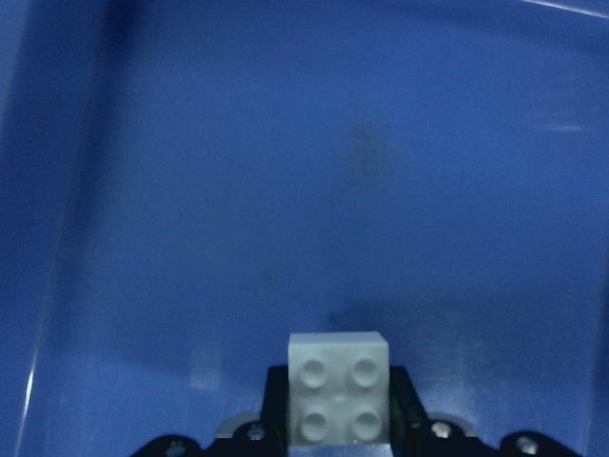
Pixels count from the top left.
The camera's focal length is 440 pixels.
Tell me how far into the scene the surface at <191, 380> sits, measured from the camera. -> 165 mm
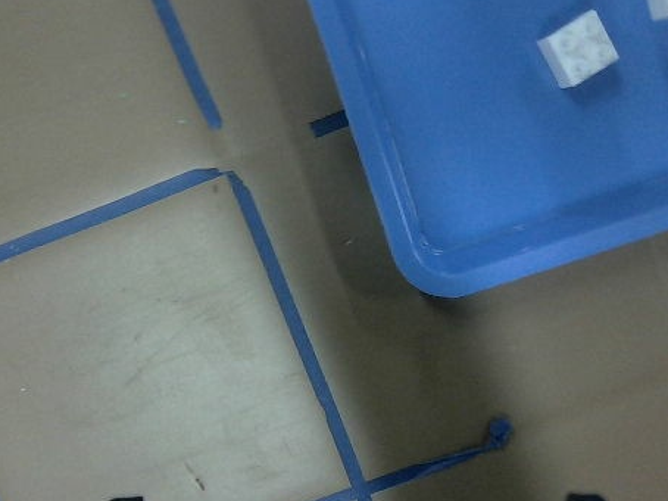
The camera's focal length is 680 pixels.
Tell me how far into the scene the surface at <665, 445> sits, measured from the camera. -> 482 mm
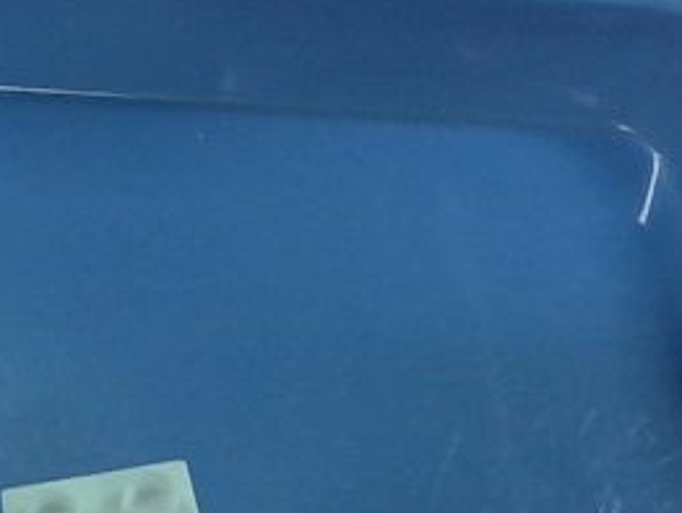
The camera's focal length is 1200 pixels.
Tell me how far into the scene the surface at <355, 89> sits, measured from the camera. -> 288 mm
